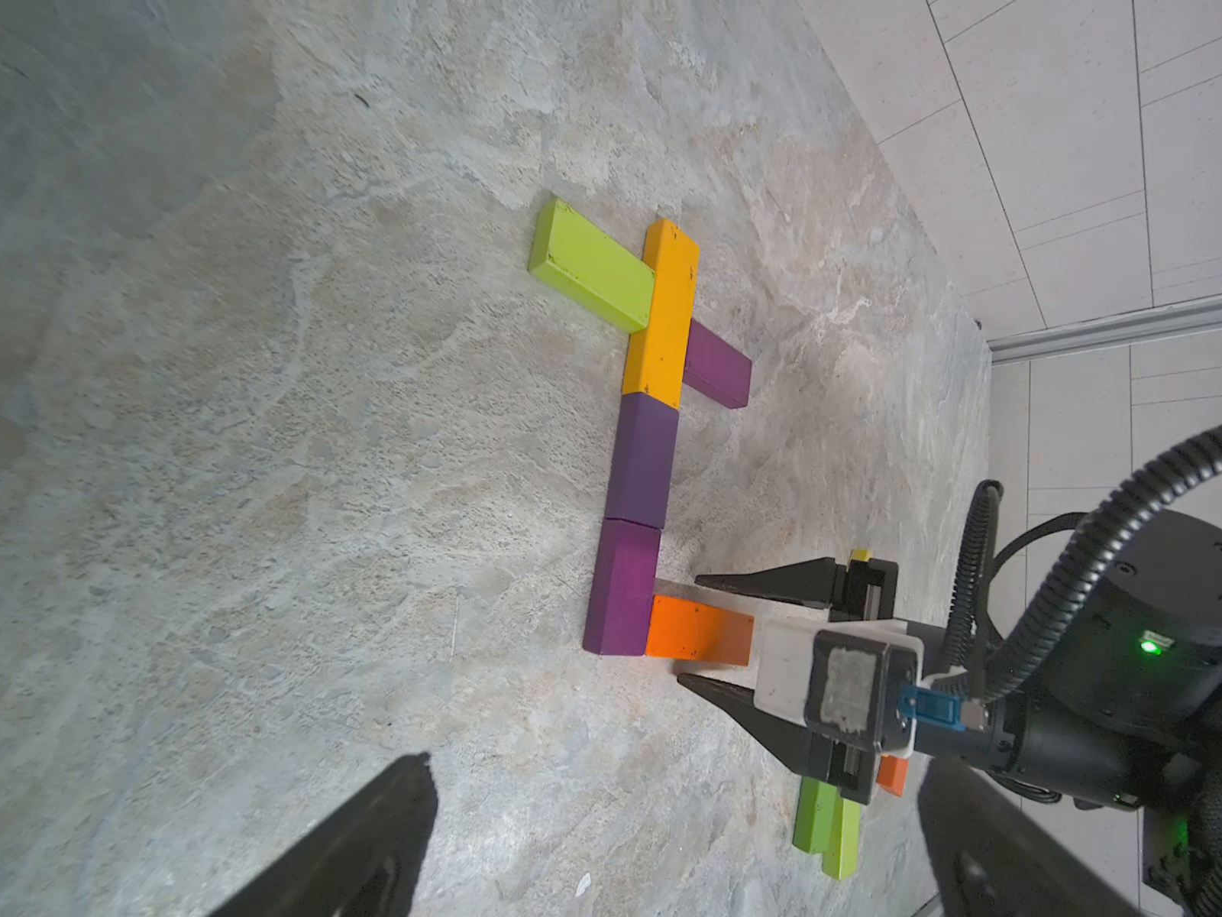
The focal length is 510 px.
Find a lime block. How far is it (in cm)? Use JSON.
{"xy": [589, 264], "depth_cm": 23.2}
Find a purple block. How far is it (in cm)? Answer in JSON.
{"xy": [719, 367], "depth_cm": 29.7}
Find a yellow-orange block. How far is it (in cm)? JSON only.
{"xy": [663, 306], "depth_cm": 26.4}
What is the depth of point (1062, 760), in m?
0.229
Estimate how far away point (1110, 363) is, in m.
0.744
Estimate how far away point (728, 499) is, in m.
0.319
